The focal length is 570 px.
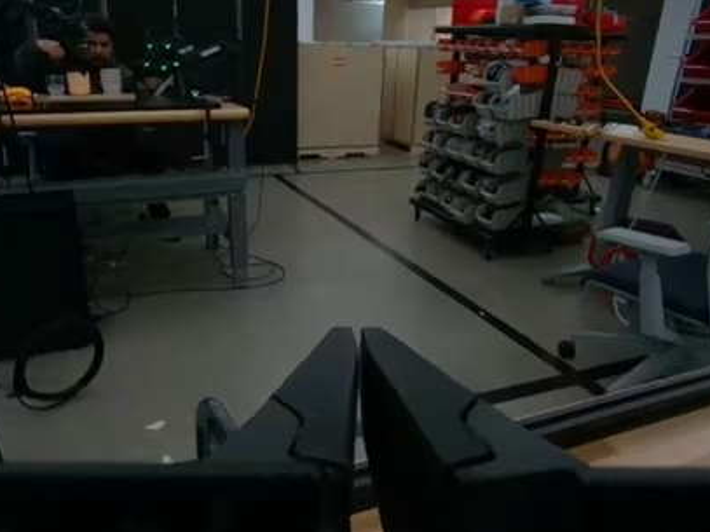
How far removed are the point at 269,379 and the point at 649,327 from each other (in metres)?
1.210

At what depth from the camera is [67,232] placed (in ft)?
6.661

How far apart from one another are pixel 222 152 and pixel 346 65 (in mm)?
2582

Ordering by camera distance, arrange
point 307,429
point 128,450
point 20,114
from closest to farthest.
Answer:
point 307,429 → point 128,450 → point 20,114

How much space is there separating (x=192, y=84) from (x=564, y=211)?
7.210ft

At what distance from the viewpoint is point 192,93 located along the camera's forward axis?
2646 mm

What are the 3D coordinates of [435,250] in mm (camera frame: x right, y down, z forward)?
(432, -87, 3150)

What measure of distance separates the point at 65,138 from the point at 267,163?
2.543m

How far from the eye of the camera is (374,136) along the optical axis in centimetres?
524.2

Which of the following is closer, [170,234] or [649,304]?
[649,304]

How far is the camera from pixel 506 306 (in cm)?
255.6

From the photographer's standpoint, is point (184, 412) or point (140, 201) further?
point (140, 201)

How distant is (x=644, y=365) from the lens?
1.869 m

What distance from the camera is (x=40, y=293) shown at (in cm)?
202.9

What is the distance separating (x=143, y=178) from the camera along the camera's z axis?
2359mm

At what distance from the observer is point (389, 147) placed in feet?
18.408

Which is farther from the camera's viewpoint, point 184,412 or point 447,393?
point 184,412

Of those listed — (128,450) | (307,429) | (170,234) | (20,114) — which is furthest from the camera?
(170,234)

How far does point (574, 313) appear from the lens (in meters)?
2.505

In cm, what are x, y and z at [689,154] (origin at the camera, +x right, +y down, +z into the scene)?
(120.6, -40.4, 211.7)

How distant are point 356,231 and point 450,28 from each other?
128.3 centimetres

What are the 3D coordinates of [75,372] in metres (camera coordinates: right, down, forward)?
(-1.013, 0.386, 1.971)

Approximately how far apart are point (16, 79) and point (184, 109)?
0.761 metres
